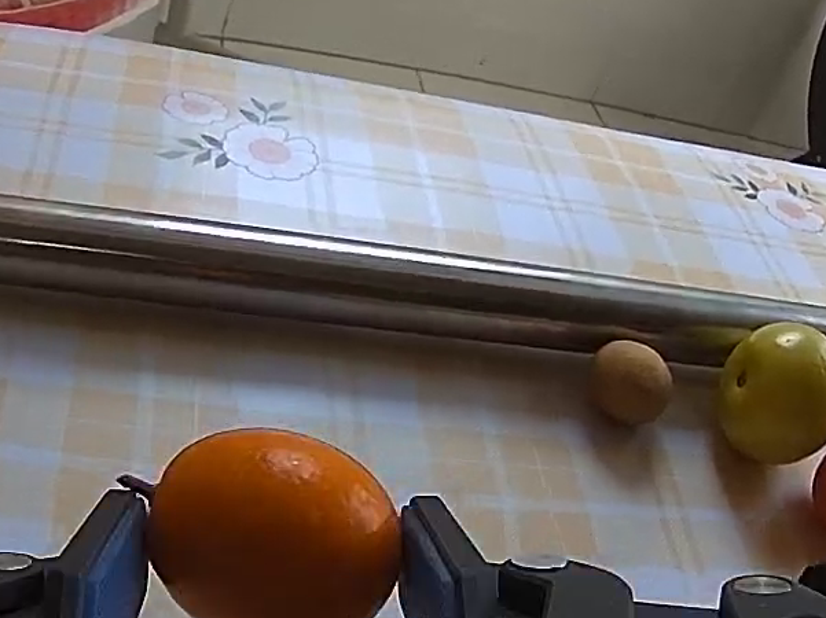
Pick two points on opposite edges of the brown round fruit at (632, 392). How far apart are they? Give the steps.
Physical size ≈ 2.7 cm
Edge pixels: (632, 341), (632, 425)
Size in pixels = 425 − 341 = 84 px
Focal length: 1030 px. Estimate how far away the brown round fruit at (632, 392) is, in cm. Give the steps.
Depth = focal length × physical size ÷ size in pixels = 1030 × 2.7 ÷ 84 = 33.1 cm
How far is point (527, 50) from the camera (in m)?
1.50
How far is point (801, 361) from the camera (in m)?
0.30
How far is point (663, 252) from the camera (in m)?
0.41
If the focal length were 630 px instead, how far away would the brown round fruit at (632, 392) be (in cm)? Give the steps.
Depth = focal length × physical size ÷ size in pixels = 630 × 2.7 ÷ 84 = 20.2 cm
